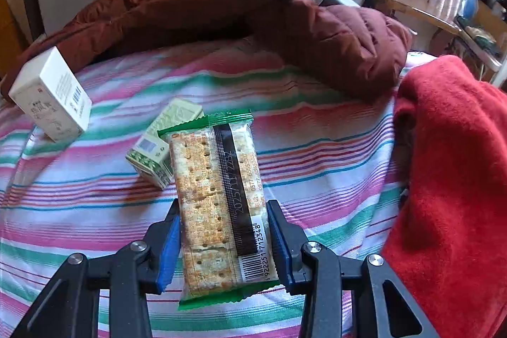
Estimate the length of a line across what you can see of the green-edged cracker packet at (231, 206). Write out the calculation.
Physical size ≈ 4.1 cm
Edges: (180, 214), (265, 201)
Apparent size = √((265 - 180)² + (214 - 201)²) = 86 px
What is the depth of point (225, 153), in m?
0.11
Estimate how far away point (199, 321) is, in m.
0.12
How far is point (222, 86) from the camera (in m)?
0.24
